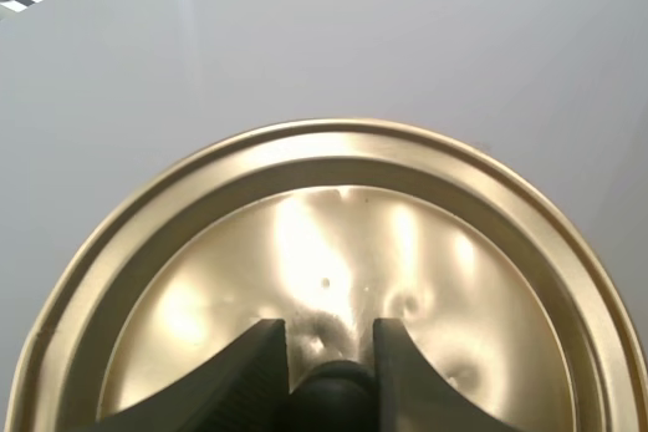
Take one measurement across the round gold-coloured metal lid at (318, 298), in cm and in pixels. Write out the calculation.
Real size ≈ 15.8 cm
Opposite edges: (66, 272), (634, 332)
Apparent size = sqrt((634 - 66)^2 + (332 - 272)^2) = 571 px
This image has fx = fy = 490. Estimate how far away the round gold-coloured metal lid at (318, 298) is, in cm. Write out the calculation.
Depth = focal length * real size / apparent size = 490 * 15.8 / 571 = 13.6 cm
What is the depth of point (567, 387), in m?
0.138
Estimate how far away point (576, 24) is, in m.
0.500
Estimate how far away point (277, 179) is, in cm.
14.9
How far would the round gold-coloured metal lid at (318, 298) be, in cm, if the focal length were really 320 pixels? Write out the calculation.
Depth = focal length * real size / apparent size = 320 * 15.8 / 571 = 8.9 cm
